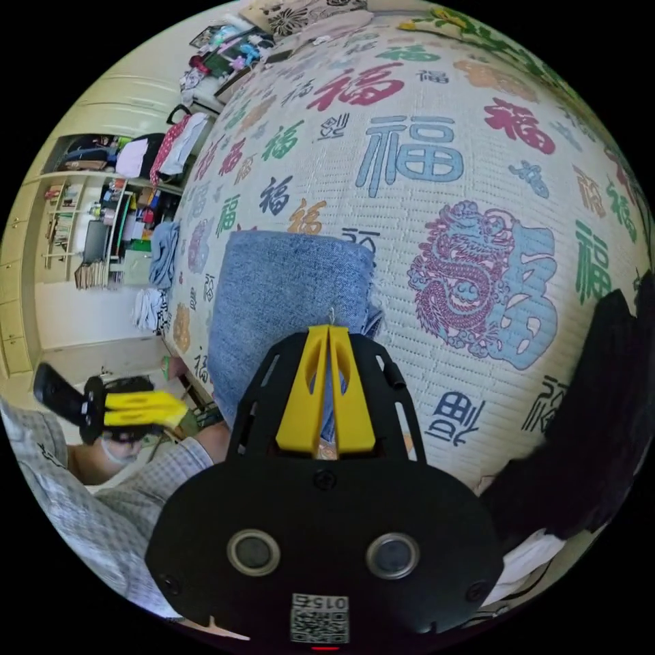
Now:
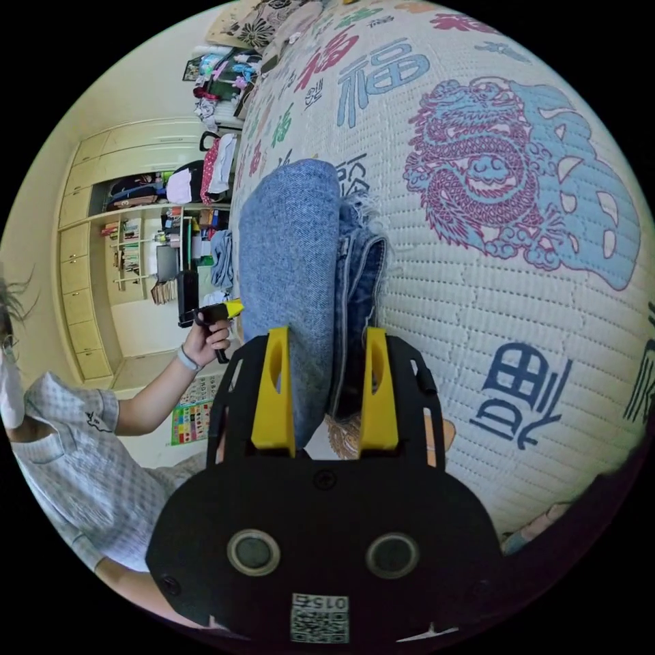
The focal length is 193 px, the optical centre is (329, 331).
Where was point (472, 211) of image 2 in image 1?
[446, 316]
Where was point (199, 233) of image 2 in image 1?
[135, 212]
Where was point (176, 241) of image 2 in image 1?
[110, 217]
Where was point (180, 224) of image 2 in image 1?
[119, 199]
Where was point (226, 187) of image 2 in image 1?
[180, 170]
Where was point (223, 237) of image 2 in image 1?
[170, 230]
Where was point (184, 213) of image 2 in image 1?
[126, 187]
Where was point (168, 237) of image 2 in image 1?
[103, 211]
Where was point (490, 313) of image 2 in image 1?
[442, 375]
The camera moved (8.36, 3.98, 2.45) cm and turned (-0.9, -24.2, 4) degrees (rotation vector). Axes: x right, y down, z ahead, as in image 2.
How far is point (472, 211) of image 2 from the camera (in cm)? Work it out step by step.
In image 1: (446, 316)
Lens distortion: too large to triangulate
Depth by eye ~ 7.5 cm
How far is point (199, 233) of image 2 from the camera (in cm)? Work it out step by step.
In image 1: (135, 212)
Lens distortion: too large to triangulate
Depth by eye ~ 182.0 cm
